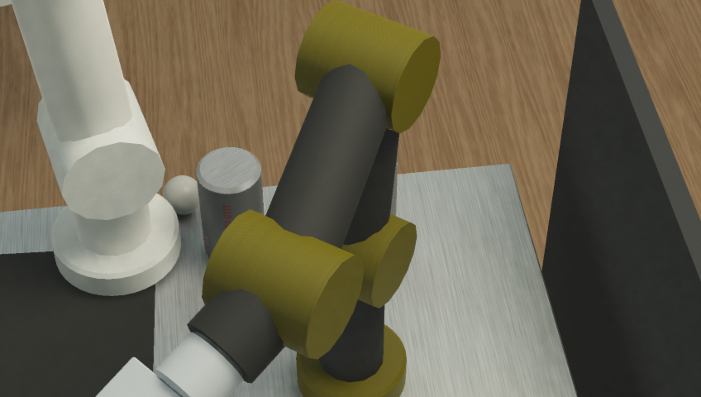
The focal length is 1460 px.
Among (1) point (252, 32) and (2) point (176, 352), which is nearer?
(2) point (176, 352)

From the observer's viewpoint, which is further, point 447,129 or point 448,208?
point 447,129

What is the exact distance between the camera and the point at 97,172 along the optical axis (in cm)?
139.4

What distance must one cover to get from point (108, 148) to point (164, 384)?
402 mm

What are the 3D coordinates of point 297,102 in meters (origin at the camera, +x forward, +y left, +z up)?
(2.795, 0.102, 0.183)

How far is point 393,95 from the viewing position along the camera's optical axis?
3.708ft

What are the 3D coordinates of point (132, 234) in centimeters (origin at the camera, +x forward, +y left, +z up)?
(149.8, 22.4, -3.7)

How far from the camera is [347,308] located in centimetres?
108.2

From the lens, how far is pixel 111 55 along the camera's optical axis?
1.34 m

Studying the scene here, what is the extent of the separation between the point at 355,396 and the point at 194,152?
1.37m

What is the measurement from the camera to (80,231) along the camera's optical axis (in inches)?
59.22

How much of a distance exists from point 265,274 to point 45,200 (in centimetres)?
165.8

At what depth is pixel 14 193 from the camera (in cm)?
263.0

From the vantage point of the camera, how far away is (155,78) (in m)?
2.84

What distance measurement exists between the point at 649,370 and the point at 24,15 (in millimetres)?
664

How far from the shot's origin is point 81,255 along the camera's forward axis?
1.51m

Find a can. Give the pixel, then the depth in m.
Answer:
[226,190], 1.457 m

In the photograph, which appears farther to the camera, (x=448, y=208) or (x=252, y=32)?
(x=252, y=32)
